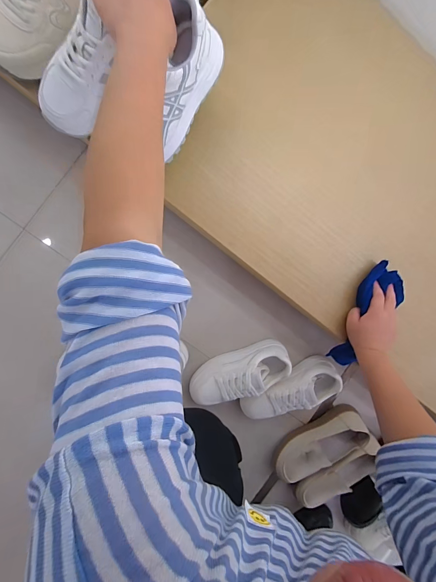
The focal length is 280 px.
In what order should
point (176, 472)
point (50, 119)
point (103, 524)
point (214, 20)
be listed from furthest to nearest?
point (214, 20) → point (50, 119) → point (176, 472) → point (103, 524)

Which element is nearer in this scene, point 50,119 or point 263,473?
point 50,119

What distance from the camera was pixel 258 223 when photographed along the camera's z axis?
1.748ft

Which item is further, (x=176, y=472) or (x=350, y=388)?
(x=350, y=388)

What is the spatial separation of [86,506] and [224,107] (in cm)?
60.9

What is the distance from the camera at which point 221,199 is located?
52.1 centimetres

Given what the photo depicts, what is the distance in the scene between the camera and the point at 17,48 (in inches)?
16.03

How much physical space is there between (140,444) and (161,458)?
18 millimetres

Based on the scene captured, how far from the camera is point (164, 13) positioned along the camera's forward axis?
295 mm

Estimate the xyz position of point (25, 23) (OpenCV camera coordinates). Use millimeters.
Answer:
(-274, -381, 395)

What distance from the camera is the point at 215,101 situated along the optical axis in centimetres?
52.8

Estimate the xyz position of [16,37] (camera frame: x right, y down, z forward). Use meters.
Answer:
(-0.291, -0.366, 0.401)

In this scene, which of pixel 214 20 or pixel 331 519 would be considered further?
pixel 331 519

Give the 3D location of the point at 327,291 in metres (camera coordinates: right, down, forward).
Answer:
(0.221, 0.002, 0.562)

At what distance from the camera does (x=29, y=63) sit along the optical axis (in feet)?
1.389

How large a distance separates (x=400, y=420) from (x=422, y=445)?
0.212 ft

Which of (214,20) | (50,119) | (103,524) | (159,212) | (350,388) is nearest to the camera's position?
(103,524)

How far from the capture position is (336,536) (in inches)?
11.67

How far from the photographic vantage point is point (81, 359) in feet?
0.607

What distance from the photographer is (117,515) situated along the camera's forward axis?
0.139 metres

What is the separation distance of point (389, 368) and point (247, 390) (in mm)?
261

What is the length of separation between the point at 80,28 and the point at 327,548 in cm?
62.4

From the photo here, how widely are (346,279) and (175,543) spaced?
1.757 feet
